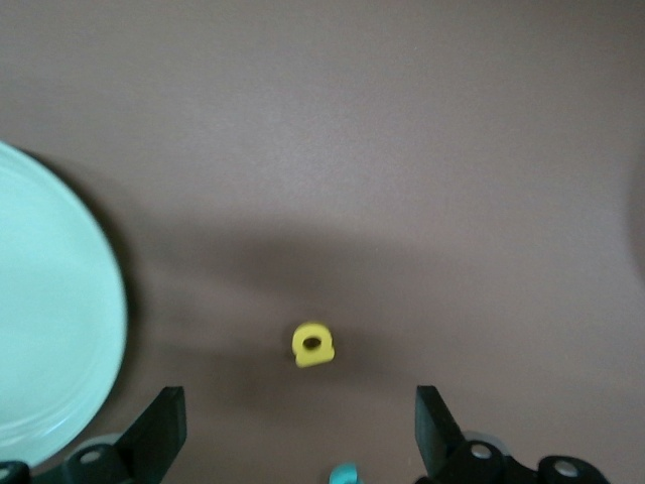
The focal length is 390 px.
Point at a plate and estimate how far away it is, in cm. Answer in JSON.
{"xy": [63, 323], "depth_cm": 23.4}
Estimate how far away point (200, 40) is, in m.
0.226
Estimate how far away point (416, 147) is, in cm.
24.4
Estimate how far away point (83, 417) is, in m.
0.224
